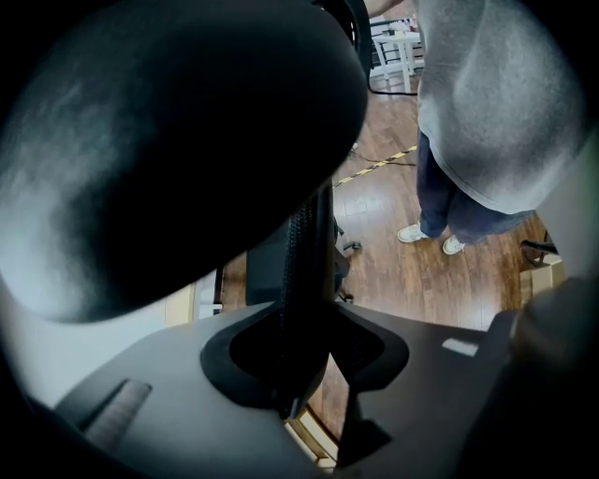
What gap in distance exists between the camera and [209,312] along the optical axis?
1265 mm

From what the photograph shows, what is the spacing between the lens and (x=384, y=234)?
0.837 meters

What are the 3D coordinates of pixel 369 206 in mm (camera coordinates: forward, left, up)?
(945, -491, 223)

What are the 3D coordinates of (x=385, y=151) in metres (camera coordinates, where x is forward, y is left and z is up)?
(0.995, -0.721, 0.740)

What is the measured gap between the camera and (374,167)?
1.005 m

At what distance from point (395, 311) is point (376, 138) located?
1.416 m

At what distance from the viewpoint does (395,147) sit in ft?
3.130

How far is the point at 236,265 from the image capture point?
4.852 ft

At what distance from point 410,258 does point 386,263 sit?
0.150m

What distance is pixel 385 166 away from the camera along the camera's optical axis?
3.147ft

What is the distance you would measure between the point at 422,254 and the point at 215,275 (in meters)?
1.912

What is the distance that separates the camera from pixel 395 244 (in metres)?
0.783

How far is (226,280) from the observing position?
59.11 inches

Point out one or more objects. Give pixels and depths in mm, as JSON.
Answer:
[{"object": "yellow-and-black striped strip", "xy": [374, 166], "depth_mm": 1007}]

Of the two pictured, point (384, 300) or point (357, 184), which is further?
point (357, 184)

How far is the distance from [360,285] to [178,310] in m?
1.033

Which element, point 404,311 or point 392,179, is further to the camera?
point 392,179
